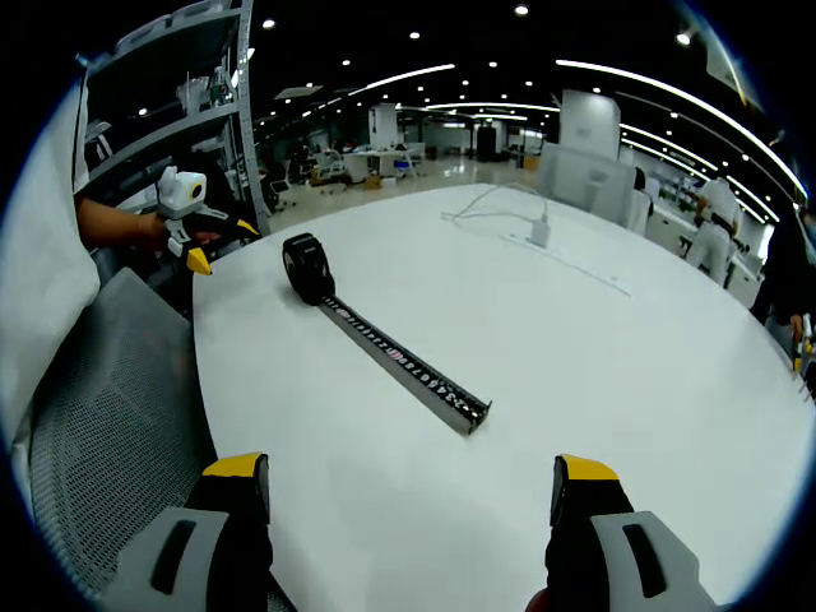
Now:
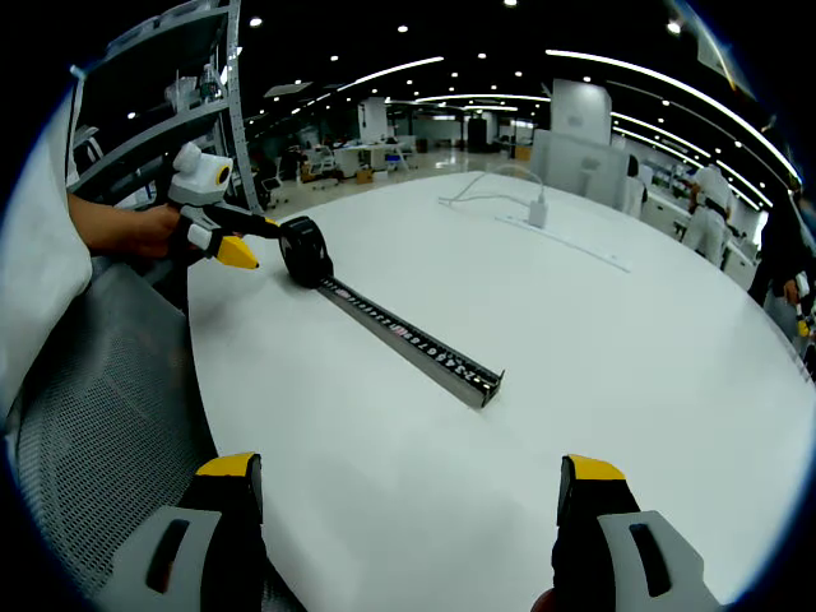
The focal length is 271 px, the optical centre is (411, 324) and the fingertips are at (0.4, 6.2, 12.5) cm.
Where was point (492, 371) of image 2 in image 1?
[480, 400]
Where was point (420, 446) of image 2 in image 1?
[409, 468]
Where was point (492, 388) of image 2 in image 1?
[480, 416]
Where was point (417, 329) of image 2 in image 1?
[412, 354]
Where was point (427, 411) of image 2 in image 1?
[417, 435]
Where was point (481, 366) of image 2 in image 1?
[470, 395]
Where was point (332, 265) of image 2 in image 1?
[334, 283]
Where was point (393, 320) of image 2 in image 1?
[389, 344]
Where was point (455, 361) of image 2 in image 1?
[446, 388]
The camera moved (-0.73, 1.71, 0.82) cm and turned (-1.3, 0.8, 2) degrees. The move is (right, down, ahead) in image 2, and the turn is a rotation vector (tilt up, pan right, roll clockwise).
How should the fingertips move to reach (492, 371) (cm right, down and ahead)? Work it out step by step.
Same point in image 1: (480, 400)
Lens distortion: too large to triangulate
Depth by eye ≈ 19.7 cm
Right of the camera ≈ 6.1 cm
Down from the camera ≈ 3.6 cm
From the fingertips = (right, down, depth) - fingertips = (6.1, 3.6, 19.7) - (0.4, 6.2, 12.5) = (5.7, -2.6, 7.2) cm
Between the fingers? no
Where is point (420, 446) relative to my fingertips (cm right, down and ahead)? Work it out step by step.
Same point in image 1: (409, 468)
Lens distortion: too large to triangulate
Depth by eye ≈ 16.9 cm
Right of the camera ≈ 0.6 cm
Down from the camera ≈ 8.2 cm
From the fingertips = (right, down, depth) - fingertips = (0.6, 8.2, 16.9) - (0.4, 6.2, 12.5) = (0.2, 2.0, 4.4) cm
Between the fingers? no
